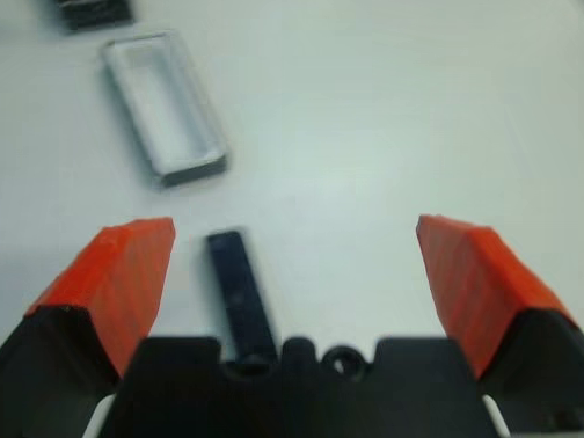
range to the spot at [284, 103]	28 centimetres.
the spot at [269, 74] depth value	29 centimetres.
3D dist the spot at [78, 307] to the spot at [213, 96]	23 centimetres.
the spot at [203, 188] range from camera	25 centimetres.
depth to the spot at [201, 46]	28 centimetres.
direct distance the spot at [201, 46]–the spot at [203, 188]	12 centimetres.
